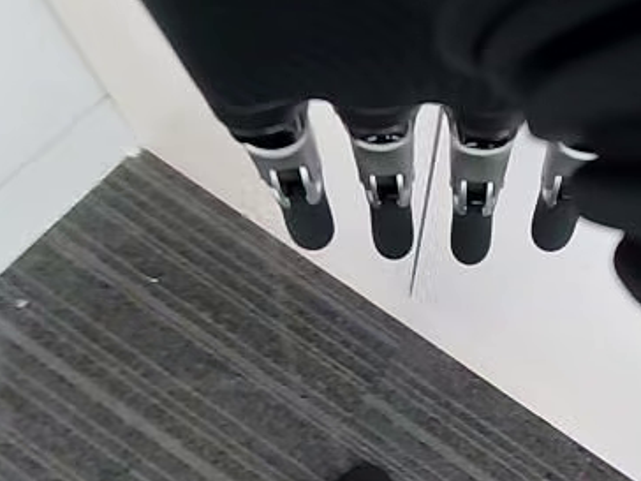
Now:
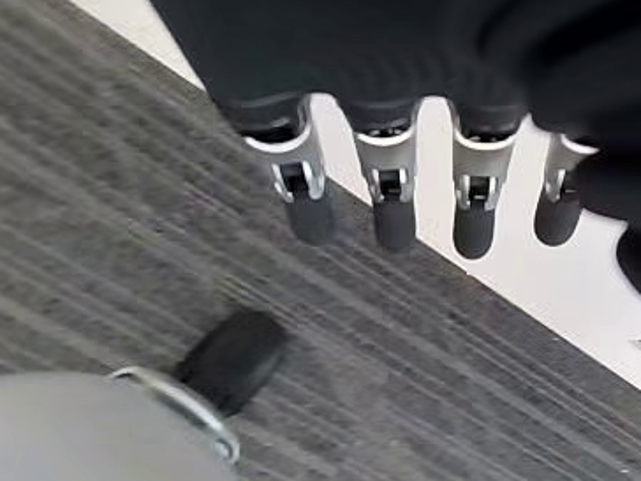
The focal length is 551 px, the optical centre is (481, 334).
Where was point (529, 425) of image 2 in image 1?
out of view
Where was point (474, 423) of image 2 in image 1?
out of view
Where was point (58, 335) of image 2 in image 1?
out of view
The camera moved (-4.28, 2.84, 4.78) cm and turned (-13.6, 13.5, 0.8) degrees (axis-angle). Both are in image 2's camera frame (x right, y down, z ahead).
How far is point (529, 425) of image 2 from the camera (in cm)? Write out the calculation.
Same point in image 1: out of view, so can't triangulate
Depth ≈ 65.4 cm
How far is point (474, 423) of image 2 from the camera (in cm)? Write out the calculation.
Same point in image 1: out of view, so can't triangulate
Depth ≈ 63.1 cm
